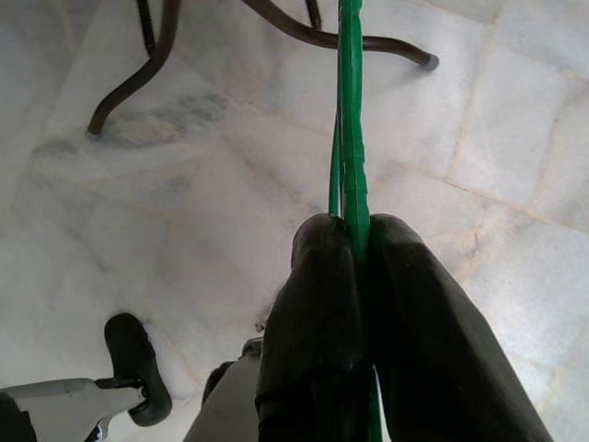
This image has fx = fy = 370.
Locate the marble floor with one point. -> (203, 221)
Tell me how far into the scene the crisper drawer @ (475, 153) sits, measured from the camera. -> I can't see the crisper drawer here.
